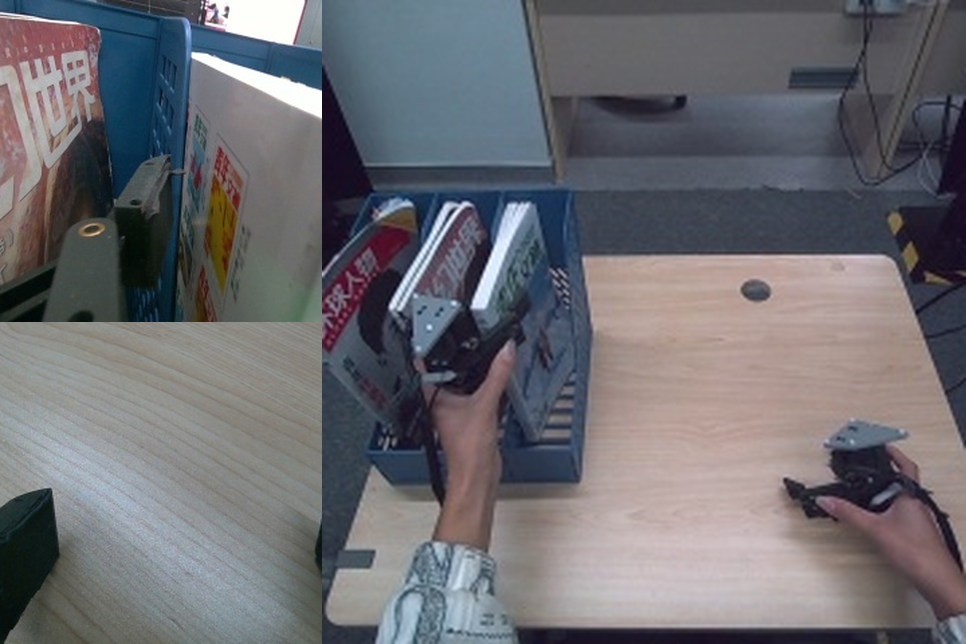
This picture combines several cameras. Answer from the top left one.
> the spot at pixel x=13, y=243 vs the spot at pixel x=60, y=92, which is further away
the spot at pixel x=60, y=92
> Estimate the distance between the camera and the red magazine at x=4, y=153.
roughly 3.7 in
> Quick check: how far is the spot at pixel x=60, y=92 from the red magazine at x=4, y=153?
roughly 2.2 in
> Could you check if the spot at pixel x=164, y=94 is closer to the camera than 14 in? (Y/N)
Y
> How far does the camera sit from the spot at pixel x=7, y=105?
roughly 3.8 in
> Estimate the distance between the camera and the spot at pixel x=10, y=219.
roughly 3.8 in
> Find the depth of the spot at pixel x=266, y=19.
roughly 64.9 in
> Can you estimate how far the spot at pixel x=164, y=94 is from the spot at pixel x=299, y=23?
roughly 75.0 in
